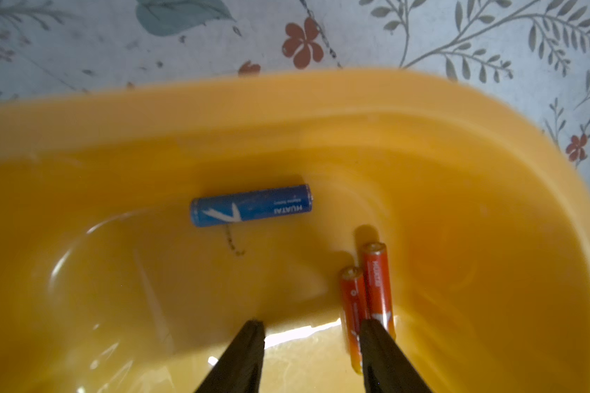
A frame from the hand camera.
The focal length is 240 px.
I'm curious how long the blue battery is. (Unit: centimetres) roughly 4.2 cm
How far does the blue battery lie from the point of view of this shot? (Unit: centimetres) roughly 8.2 cm
